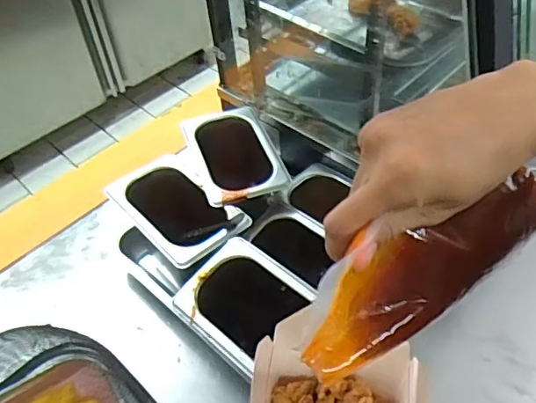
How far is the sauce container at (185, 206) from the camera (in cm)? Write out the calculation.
Opposite edges: (138, 168), (217, 247)
Physical size ≈ 14.7 cm
Size in pixels = sqrt((217 - 138)^2 + (247 - 168)^2) = 112 px
Focal length ≈ 530 px
Distance = focal length * physical size / size in pixels = 530 * 14.7 / 112 = 69.6 cm
